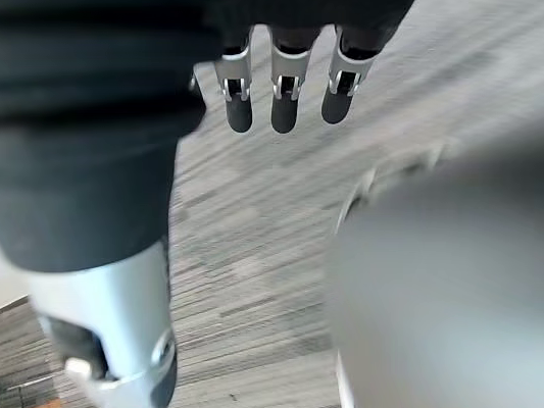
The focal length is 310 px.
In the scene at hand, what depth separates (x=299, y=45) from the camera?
5.06 inches

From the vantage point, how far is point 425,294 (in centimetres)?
7.8

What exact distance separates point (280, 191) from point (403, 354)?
1.829 ft

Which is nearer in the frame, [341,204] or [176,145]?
[176,145]

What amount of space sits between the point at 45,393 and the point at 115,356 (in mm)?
1040

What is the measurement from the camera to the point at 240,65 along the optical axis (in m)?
0.141

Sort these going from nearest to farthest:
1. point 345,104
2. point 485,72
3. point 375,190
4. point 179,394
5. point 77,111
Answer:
point 77,111, point 375,190, point 345,104, point 485,72, point 179,394

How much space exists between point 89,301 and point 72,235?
0.016 meters

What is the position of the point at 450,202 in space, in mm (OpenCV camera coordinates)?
(46, 0, 81)

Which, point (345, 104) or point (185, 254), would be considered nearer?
point (345, 104)

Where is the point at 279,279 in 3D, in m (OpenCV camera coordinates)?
(0.014, 0.151, 0.614)

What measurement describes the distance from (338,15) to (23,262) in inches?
3.39

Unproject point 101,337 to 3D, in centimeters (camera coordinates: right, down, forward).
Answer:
(-3.8, 3.0, 6.8)

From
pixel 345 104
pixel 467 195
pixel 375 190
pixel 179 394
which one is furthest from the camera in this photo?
pixel 179 394

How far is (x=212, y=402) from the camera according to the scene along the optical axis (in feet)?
2.085

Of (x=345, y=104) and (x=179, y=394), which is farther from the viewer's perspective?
(x=179, y=394)

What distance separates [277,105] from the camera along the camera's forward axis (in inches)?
7.00

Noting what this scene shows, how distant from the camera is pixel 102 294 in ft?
0.208

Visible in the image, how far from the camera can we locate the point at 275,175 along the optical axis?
64.1 centimetres

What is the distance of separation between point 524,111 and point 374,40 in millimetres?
542

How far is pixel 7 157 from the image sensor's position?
0.153 ft

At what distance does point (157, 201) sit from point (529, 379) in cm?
8.4

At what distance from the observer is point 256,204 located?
2.136 feet
